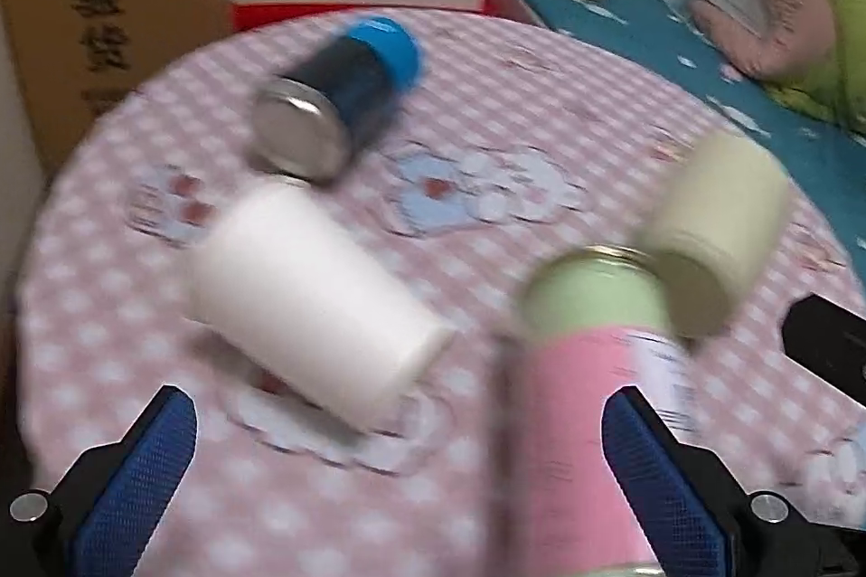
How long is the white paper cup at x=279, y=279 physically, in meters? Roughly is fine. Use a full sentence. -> At its longest, the white paper cup at x=279, y=279 measures roughly 0.09 m.
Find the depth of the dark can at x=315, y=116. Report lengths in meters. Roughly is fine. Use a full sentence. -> The dark can at x=315, y=116 lies at roughly 0.28 m from the camera.
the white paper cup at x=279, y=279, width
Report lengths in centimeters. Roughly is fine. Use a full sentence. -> The white paper cup at x=279, y=279 is roughly 6 cm across.
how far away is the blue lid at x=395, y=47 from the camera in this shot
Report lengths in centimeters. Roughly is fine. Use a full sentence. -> The blue lid at x=395, y=47 appears at a camera distance of 33 cm.
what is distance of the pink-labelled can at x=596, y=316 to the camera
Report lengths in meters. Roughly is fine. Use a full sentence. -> The distance from the camera to the pink-labelled can at x=596, y=316 is 0.19 m.
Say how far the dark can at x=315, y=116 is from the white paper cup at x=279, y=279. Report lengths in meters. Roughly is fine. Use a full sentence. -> Measured point to point, the dark can at x=315, y=116 and the white paper cup at x=279, y=279 are 0.12 m apart.
